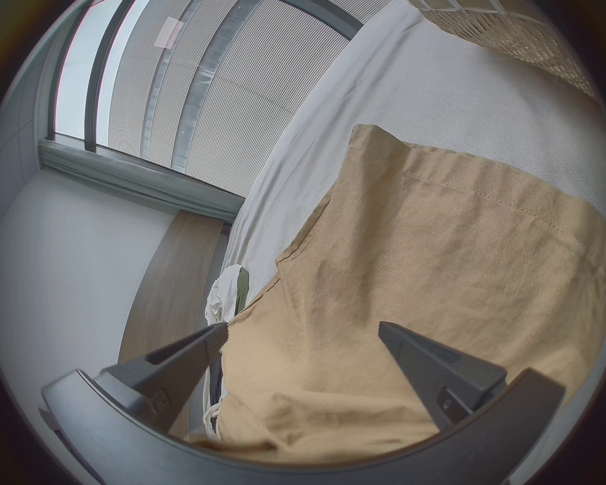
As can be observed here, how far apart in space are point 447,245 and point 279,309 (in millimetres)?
211

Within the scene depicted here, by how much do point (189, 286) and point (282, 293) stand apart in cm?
91.9

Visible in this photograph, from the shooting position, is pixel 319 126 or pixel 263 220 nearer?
pixel 319 126

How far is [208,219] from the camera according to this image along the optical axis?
4.020 ft

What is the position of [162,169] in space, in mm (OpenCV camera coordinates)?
(-1090, -580, 964)

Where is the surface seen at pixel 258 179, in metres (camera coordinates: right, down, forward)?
(-0.256, -0.377, 0.910)

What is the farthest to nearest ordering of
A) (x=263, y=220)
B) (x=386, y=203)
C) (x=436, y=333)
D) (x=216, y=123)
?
(x=216, y=123) > (x=263, y=220) > (x=386, y=203) > (x=436, y=333)

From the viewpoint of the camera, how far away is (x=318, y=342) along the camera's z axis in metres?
0.133

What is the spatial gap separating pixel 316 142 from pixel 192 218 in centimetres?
124.9

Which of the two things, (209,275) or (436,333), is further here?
(209,275)

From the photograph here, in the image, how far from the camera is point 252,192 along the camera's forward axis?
0.935m

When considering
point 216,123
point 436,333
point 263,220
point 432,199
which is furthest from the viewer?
point 216,123

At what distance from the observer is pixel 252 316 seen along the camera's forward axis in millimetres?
283

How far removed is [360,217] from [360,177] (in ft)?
0.107

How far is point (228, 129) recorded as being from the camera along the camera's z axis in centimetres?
87.9

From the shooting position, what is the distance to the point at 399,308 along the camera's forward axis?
0.089 m

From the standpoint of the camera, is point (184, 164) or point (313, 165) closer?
point (313, 165)

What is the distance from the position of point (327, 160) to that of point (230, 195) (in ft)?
3.687

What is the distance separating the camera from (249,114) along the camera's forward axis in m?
0.832

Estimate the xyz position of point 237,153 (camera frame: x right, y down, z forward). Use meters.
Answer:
(-0.451, -0.622, 1.006)

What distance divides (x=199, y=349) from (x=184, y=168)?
1408mm

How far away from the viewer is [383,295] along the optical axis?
0.102 meters

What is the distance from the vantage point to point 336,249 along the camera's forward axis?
0.438ft
